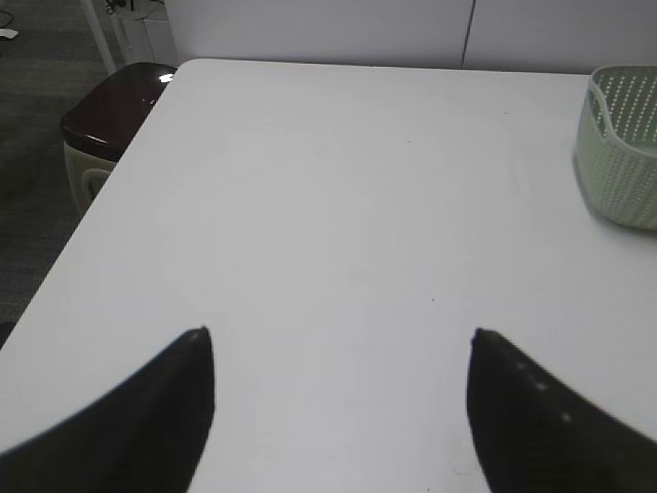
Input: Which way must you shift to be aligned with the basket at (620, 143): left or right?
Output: right
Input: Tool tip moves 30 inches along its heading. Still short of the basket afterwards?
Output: nope
